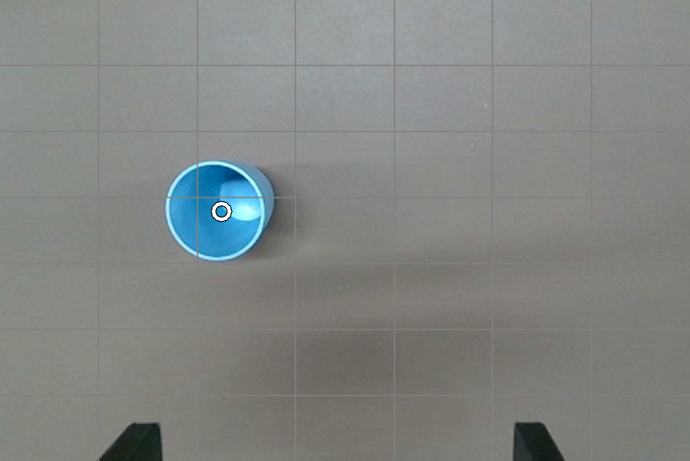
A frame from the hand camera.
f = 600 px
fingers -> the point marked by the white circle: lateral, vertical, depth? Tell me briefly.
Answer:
139mm to the left, 25mm up and 405mm forward, gripper frame.
